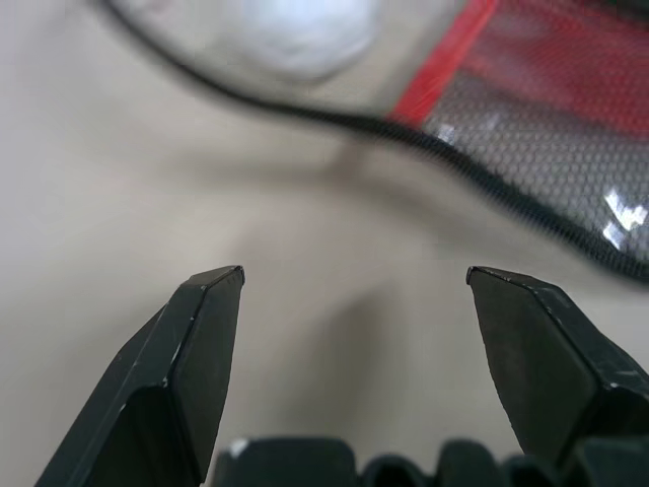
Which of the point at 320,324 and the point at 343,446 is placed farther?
the point at 320,324

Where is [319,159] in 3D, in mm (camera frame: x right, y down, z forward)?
(-1, -29, 135)

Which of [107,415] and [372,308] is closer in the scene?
[107,415]

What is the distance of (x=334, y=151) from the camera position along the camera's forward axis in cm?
13.6

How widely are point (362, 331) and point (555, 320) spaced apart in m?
0.055

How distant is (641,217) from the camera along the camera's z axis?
114mm

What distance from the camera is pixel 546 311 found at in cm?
7.1

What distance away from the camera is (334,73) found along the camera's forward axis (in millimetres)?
141

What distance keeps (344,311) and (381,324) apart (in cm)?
1.1

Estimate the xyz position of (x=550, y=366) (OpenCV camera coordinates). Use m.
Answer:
(0.039, 0.021, 0.068)

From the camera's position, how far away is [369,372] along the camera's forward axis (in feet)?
0.360

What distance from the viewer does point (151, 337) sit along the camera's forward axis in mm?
66

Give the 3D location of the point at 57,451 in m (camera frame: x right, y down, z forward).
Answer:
(-0.036, 0.028, 0.053)

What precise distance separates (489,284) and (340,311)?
0.043 meters

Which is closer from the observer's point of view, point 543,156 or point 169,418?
point 169,418

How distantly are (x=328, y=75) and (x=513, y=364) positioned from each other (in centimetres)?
11.1

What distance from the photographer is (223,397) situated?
8.0cm

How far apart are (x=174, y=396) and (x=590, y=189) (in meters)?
0.125

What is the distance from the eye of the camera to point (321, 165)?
5.27 inches

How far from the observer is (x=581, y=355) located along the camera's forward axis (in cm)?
6.3

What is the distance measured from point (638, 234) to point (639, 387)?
0.073m
